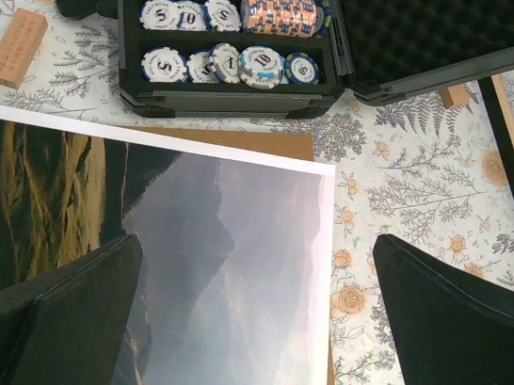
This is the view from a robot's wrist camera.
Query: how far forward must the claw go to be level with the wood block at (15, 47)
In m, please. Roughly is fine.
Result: Close to 0.25 meters.
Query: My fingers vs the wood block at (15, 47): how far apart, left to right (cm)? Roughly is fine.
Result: Roughly 22 centimeters left.
